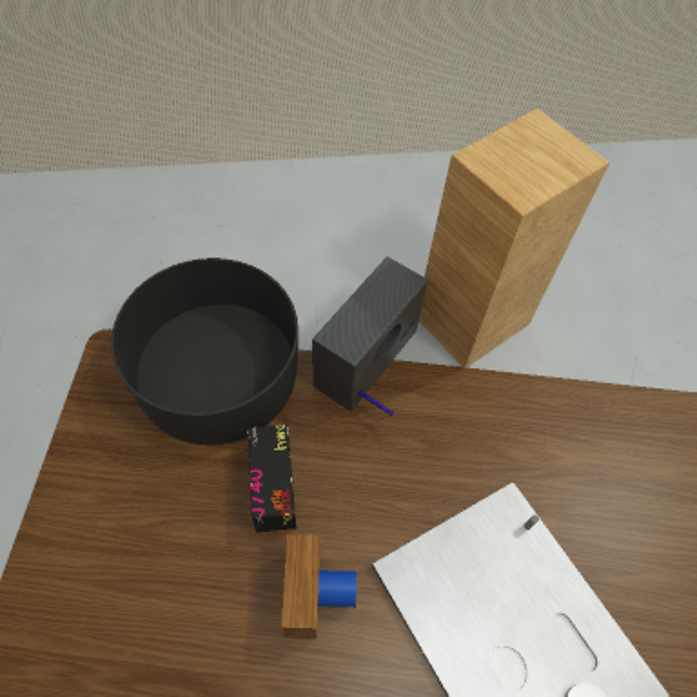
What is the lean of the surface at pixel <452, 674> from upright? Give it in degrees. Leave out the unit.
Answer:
90
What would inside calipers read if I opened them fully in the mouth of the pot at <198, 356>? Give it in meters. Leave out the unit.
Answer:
0.15
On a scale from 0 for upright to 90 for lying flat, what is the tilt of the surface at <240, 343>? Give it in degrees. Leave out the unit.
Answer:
90
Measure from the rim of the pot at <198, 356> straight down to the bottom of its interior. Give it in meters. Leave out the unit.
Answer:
0.06
